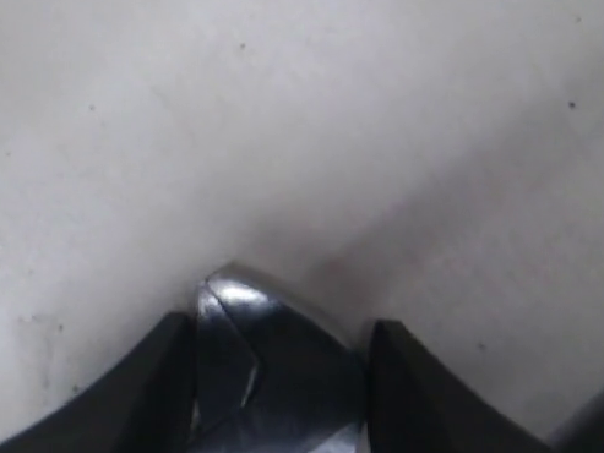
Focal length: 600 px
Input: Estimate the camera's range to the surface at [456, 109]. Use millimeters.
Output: 115 mm.
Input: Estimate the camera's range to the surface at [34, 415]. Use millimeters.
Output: 122 mm.
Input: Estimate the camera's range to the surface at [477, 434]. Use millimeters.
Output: 79 mm.
